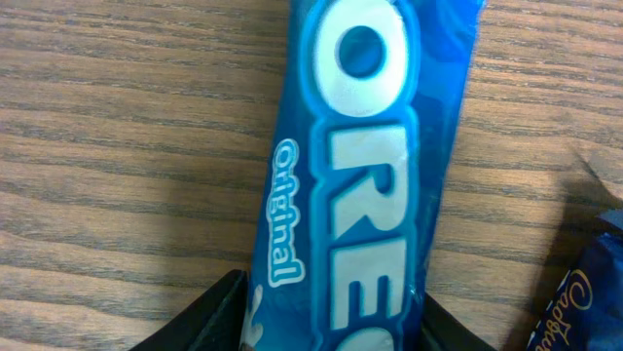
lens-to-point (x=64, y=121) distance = 10.1 cm
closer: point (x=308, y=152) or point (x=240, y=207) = point (x=308, y=152)
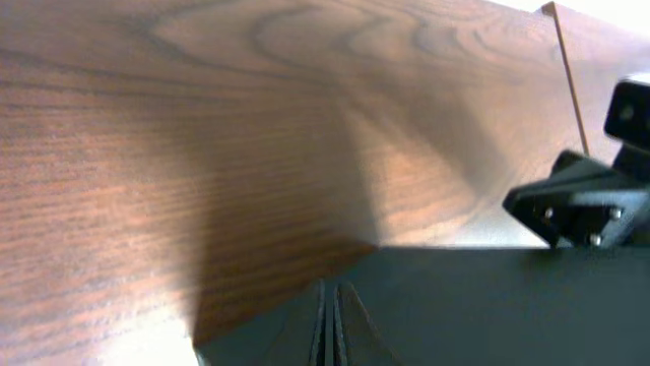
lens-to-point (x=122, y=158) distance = 22.8 cm
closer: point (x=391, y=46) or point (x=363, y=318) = point (x=363, y=318)
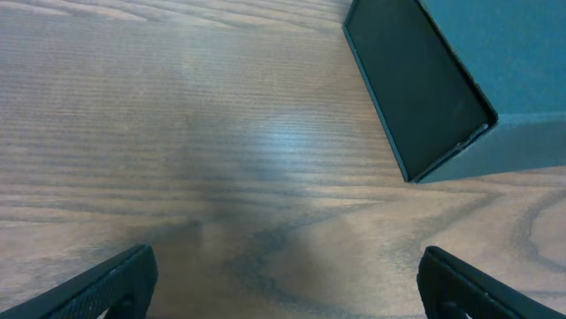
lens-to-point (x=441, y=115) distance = 18.2 cm
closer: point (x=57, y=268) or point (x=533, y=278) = point (x=57, y=268)
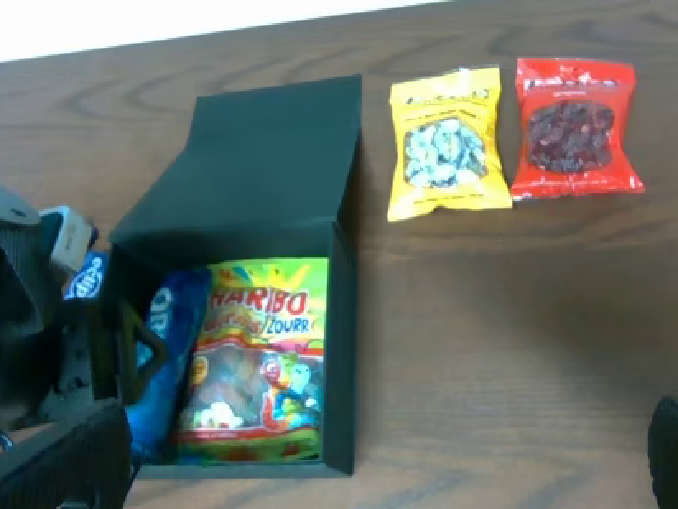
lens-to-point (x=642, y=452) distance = 36.4 cm
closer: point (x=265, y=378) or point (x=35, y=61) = point (x=265, y=378)
